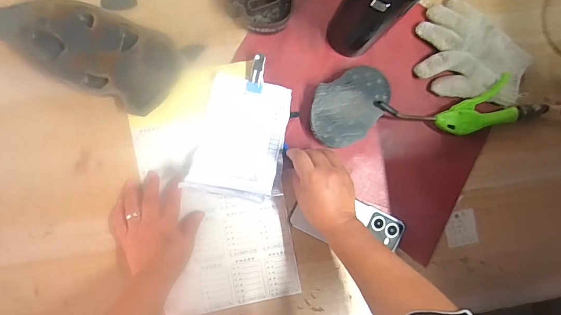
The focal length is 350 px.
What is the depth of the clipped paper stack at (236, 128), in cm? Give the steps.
Edges: (260, 55), (229, 194)
Actual size ~ 20.5 cm
Apparent size = sqrt((260 - 229)**2 + (194 - 55)**2) = 142 px
Distance from the camera = focal length * actual size / apparent size = 350 * 20.5 / 142 = 50.5 cm
